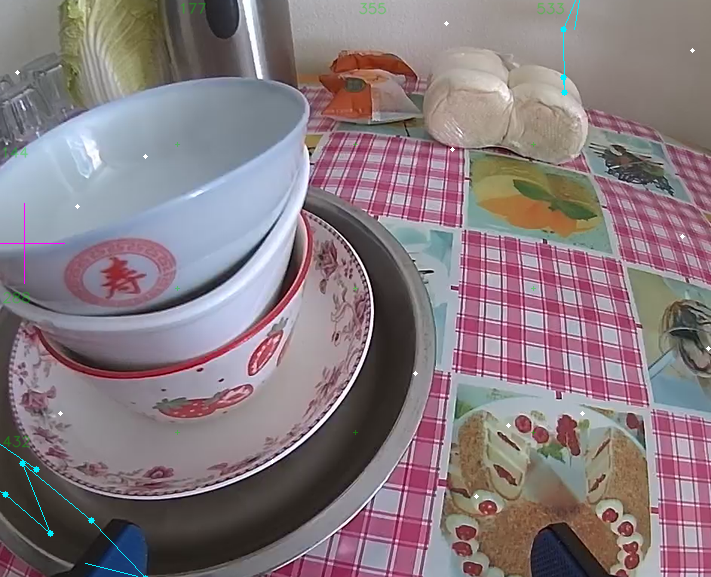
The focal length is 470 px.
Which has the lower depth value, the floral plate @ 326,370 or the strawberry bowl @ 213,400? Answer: strawberry bowl
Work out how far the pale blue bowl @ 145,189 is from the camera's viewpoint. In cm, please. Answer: 16.0
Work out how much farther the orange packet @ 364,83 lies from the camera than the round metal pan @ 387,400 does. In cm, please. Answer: 23.6
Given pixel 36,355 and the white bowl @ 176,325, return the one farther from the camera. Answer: pixel 36,355
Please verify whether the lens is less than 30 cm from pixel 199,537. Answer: yes
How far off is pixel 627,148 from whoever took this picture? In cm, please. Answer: 43.9
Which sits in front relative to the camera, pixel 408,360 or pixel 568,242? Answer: pixel 408,360
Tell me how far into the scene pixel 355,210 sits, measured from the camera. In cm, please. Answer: 24.8
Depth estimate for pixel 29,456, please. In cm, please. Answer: 15.9
